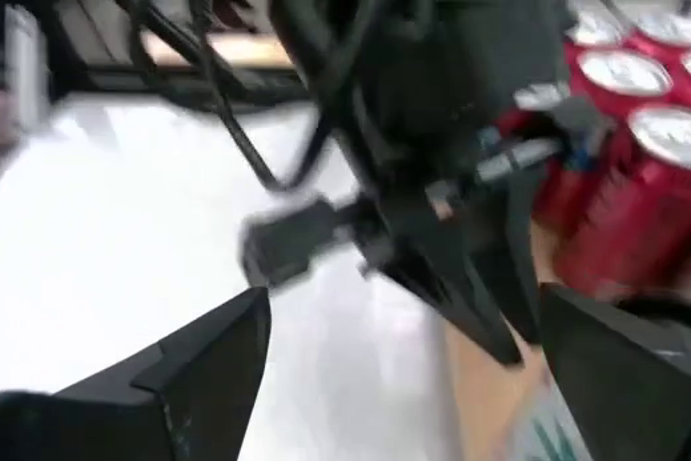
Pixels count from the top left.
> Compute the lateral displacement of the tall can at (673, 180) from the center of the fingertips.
Right 14.9 cm.
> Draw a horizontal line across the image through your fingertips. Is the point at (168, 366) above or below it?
Below.
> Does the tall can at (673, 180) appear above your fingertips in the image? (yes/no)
Yes.
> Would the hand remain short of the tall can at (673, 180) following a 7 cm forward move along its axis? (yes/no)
Yes.
